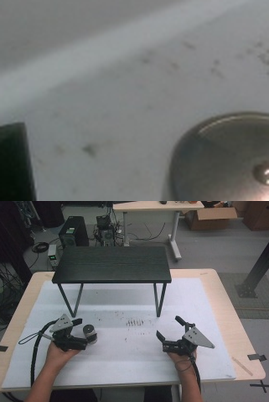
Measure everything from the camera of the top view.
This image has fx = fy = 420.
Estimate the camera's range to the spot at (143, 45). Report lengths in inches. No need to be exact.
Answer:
I'd estimate 10 inches.
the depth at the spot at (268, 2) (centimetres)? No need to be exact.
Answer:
Approximately 31 centimetres.
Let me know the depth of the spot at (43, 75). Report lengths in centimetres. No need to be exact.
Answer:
24 centimetres from the camera.
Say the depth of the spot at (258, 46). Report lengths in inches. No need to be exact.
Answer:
Roughly 10 inches.
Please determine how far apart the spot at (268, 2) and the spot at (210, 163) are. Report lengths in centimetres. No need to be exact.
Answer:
Close to 26 centimetres.
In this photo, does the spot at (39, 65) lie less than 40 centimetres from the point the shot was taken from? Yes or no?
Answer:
Yes
